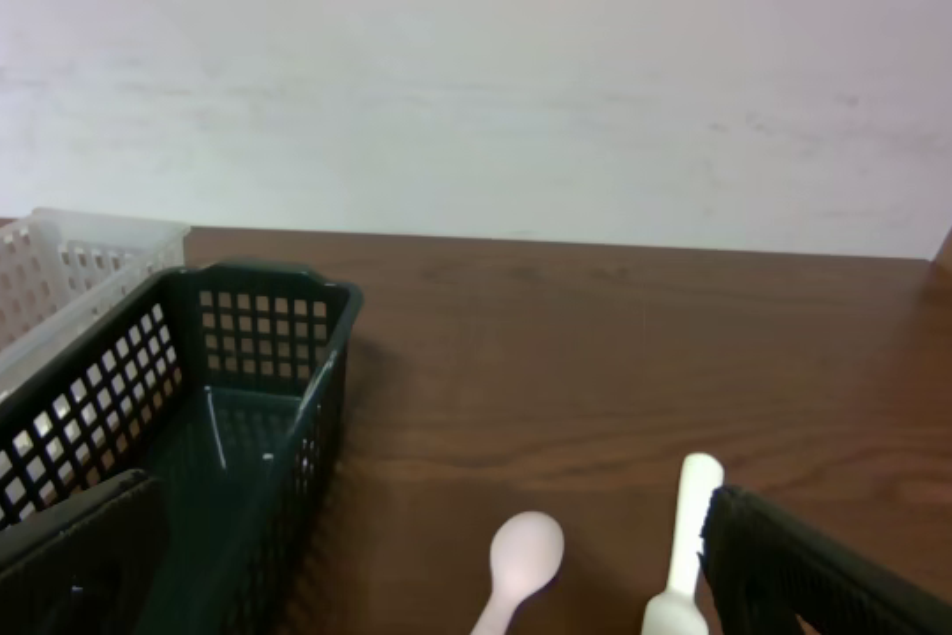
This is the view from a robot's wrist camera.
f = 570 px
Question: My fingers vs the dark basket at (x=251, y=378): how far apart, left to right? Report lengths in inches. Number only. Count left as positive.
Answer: +4.6

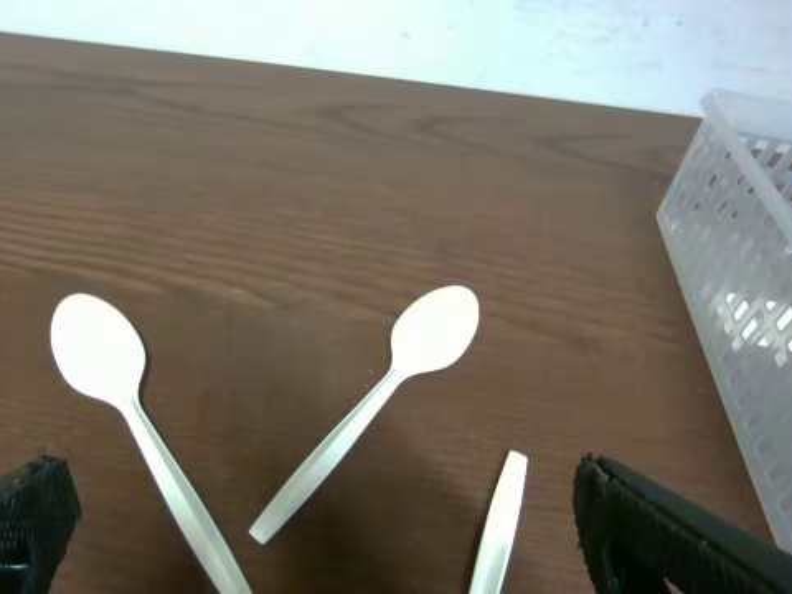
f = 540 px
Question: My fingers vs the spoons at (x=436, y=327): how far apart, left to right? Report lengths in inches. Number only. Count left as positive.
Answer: -2.4

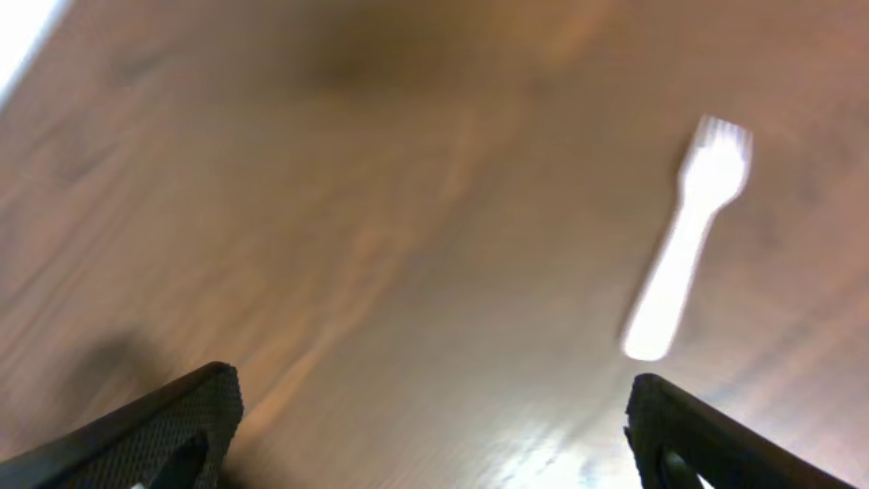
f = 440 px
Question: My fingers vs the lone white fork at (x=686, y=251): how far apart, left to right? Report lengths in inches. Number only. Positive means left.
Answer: -6.3

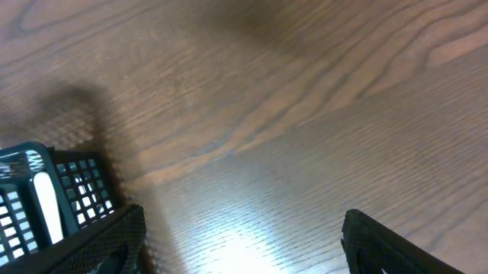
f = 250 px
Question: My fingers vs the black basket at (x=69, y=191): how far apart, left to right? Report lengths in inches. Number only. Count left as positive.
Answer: +6.3

